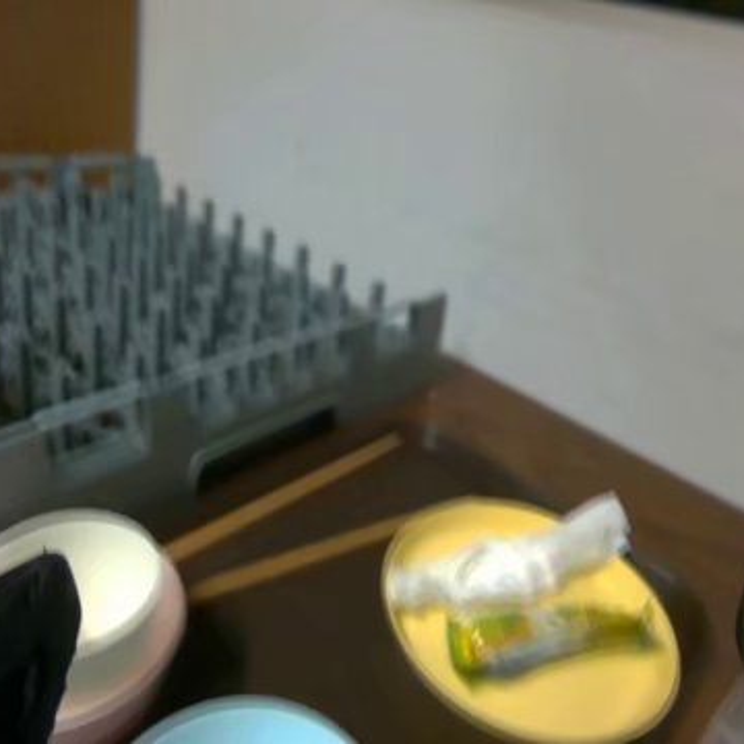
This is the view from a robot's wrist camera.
Operator: Find the pale pink bowl at pixel (x=89, y=709) in the image. Is the plate at pixel (x=592, y=699) to the right or left of it?
Robot: right
Operator: Name the horizontal side of the brown tray at pixel (x=288, y=633), as seen in the picture, where the gripper is.
Robot: right
Operator: Should the gripper move up or down in the image if it needs to get closer to the pale pink bowl at pixel (x=89, y=709)?
Robot: down
